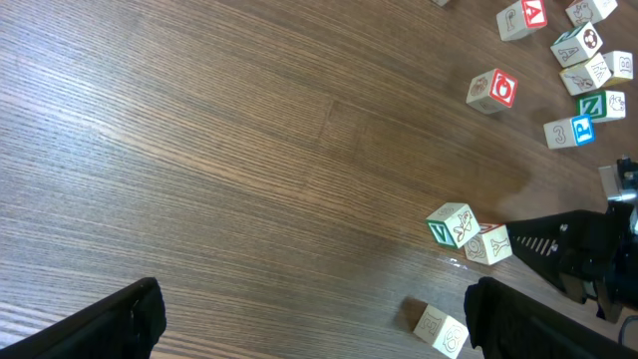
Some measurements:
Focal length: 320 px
1. How far is it, along the gripper's heading, from the fingertips to the letter cube at pixel (440, 329)?
approximately 0.122 meters
2. What two moves in the plane at right angles to the fingers would put the TCP in line with the letter cube at pixel (440, 329)?
right: 0.105 meters, down: 0.165 meters
3. do i go right to grab the green-faced cube at pixel (601, 105)? Yes or no?
yes
4. What is the depth gap between the gripper fingertips and the green-faced cube at pixel (601, 105), along the approach direction only?
approximately 0.285 meters
